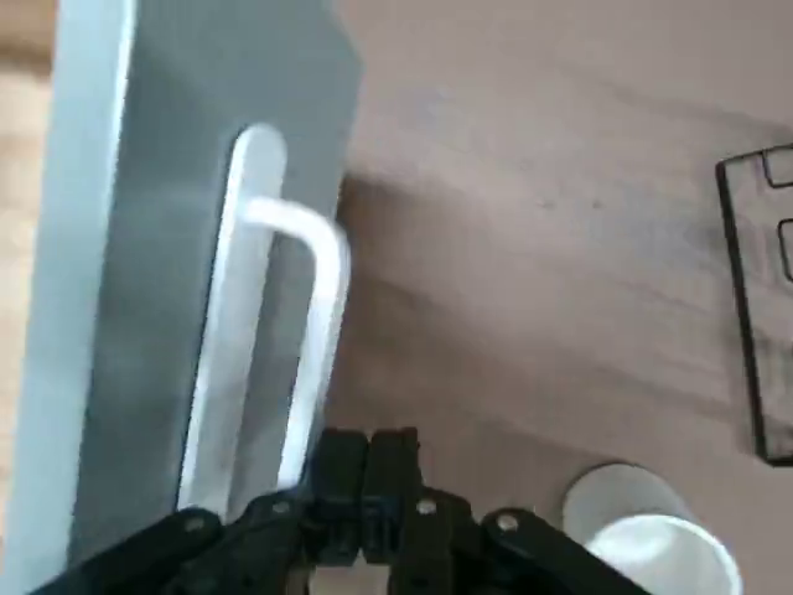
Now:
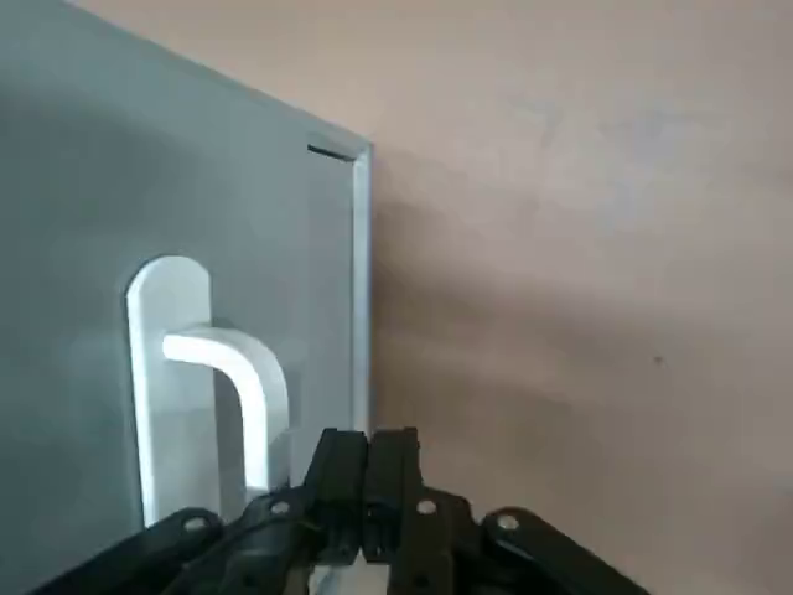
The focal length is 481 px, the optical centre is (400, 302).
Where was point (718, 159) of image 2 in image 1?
[473, 139]
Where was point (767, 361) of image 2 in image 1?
[492, 316]
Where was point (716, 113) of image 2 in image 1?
[476, 101]
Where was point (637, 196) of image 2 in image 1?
[410, 160]
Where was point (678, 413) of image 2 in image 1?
[421, 354]
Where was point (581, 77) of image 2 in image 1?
[378, 51]
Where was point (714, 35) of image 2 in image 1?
[480, 37]
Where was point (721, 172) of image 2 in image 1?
[475, 151]
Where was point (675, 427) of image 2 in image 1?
[418, 366]
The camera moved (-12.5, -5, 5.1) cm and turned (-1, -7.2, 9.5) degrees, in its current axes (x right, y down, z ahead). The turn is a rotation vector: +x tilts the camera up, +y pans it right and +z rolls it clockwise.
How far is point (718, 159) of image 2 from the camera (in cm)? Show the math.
Match in image 1: (473, 139)
Lens distortion: small
Corrected for the turn = (473, 139) rotated by (1, 7.2, -9.5) degrees = (507, 110)
Parallax in x = 507 − 718 = -211 px
Pixels from centre = 507 − 400 = 107 px
Depth = (focal length × move right − pixels from centre × move ahead) / parallax = (481 × (-12.5) − 107 × 5.1) / (-211) = (-6012.5 − 545.7) / (-211) = -6558.2 / (-211) = 31.1 cm
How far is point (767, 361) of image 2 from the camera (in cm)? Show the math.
Match in image 1: (492, 316)
Lens distortion: small
Corrected for the turn = (492, 316) rotated by (1, 7.2, -9.5) degrees = (557, 287)
Parallax in x = 557 − 767 = -210 px
Pixels from centre = 557 − 400 = 157 px
Depth = (focal length × move right − pixels from centre × move ahead) / parallax = (481 × (-12.5) − 157 × 5.1) / (-210) = (-6012.5 − 800.7) / (-210) = -6813.2 / (-210) = 32.4 cm
